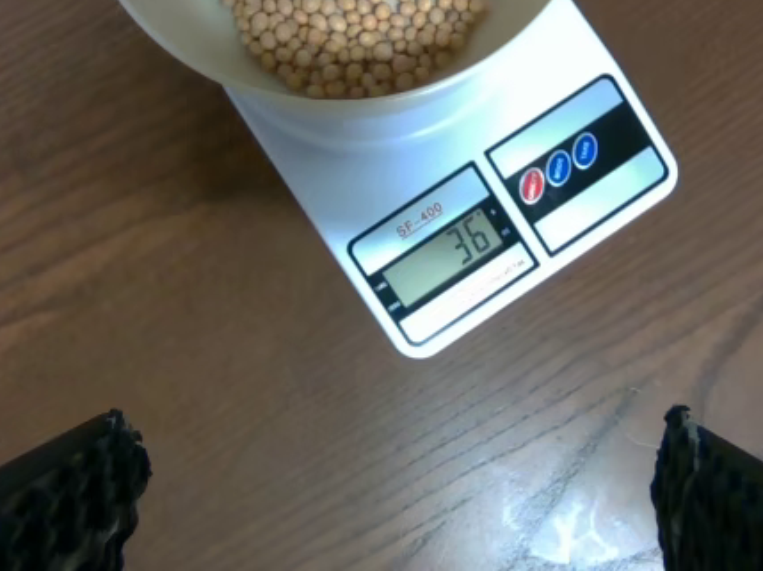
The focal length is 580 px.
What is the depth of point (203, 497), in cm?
26.3
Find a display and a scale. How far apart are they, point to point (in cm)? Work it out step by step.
Display: at (468, 241), depth ≈ 25.4 cm
Scale: at (516, 169), depth ≈ 25.4 cm
Difference in the image plane ≈ 3.8 cm
Depth difference = 25.4 − 25.4 = 0.0 cm
Straight-line distance = √(difference in the image plane² + depth difference²) = √(3.8² + 0.0²) = 3.8 cm
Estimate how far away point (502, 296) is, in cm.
25.5
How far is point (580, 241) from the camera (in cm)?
25.7
